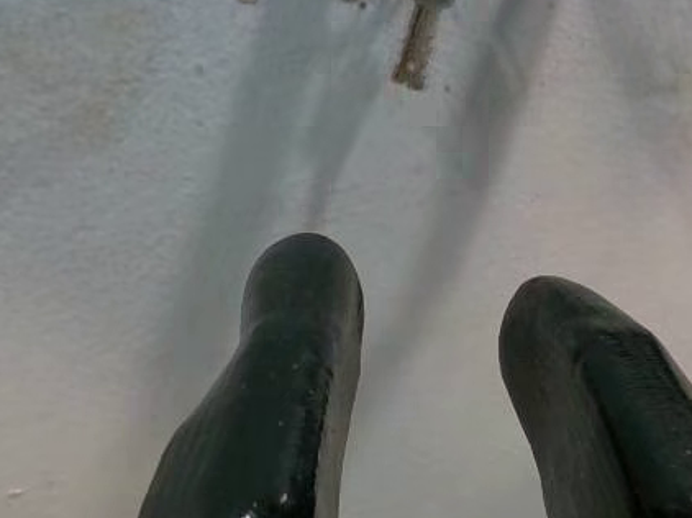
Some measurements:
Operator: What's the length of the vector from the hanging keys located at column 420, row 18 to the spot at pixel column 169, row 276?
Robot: Around 0.122 meters.
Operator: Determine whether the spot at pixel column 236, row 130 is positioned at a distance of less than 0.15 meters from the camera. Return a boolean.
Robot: false
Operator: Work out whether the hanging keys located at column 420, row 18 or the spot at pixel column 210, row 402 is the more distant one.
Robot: The hanging keys located at column 420, row 18 lies farther out.
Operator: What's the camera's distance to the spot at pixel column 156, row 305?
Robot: Around 0.232 meters.
